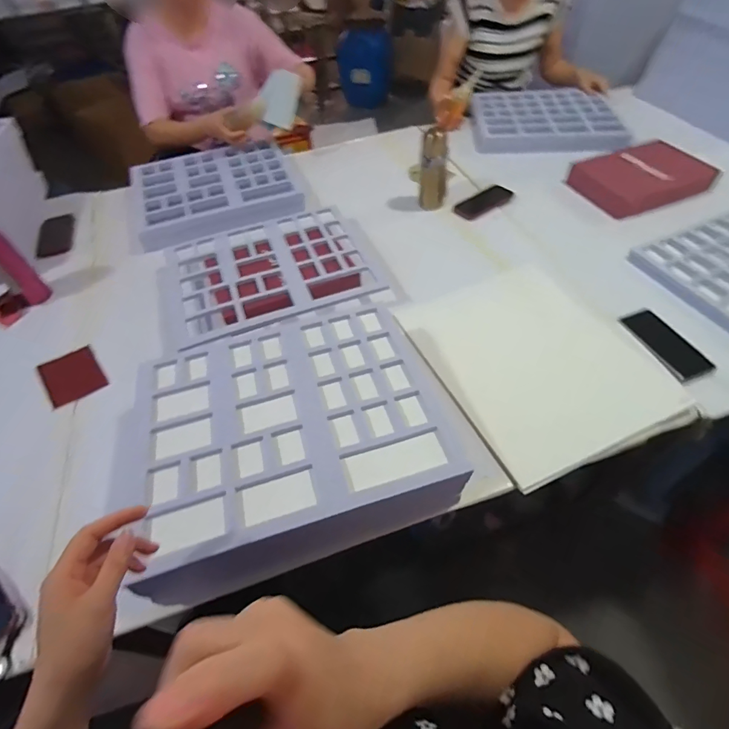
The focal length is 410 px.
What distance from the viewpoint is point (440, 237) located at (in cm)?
104.2

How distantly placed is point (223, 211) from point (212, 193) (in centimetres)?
13.1

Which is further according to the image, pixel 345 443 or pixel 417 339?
pixel 417 339

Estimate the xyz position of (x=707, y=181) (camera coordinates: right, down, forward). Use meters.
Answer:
(0.864, -0.460, 1.024)

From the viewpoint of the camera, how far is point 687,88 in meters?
1.502

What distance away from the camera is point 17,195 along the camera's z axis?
115.5 cm

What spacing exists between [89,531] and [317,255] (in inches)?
27.42

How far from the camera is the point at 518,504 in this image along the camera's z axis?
1.229 meters

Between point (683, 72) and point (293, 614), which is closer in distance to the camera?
point (293, 614)

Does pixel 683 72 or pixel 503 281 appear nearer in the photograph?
pixel 503 281

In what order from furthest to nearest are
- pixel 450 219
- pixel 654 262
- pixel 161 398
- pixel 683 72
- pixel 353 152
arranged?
pixel 683 72, pixel 353 152, pixel 450 219, pixel 654 262, pixel 161 398

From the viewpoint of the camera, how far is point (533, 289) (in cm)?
90.0

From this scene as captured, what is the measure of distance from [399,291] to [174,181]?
77.7cm

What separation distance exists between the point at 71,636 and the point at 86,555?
0.194 feet

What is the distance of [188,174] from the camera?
1.189 meters

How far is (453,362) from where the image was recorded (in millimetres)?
803

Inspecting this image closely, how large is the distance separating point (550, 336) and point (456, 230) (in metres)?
0.404

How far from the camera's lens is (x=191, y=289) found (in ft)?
2.953

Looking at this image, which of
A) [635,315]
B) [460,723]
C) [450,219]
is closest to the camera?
[460,723]

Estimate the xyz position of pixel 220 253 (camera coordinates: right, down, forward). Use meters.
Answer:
(-0.333, -0.258, 0.945)

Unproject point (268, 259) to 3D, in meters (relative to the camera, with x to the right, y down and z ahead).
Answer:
(-0.217, -0.237, 0.920)

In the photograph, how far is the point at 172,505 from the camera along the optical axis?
0.513 m

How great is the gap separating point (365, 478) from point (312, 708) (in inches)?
13.06
